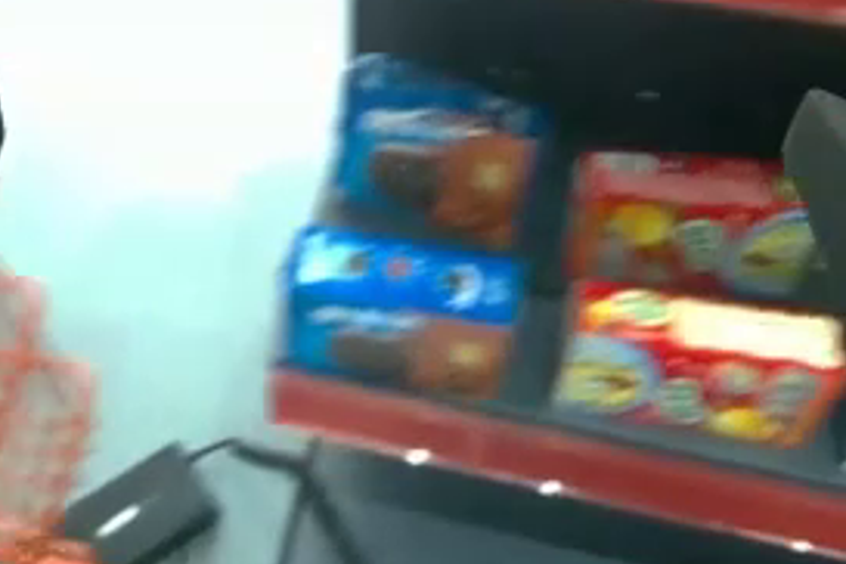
Is the right half of the image free of the cracker box @ (695, 364)? Answer in JSON.
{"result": "no"}
Pushing it toward the image centre, which direction does the cracker box @ (695, 364) go: left or right? Answer in JSON.
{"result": "left"}
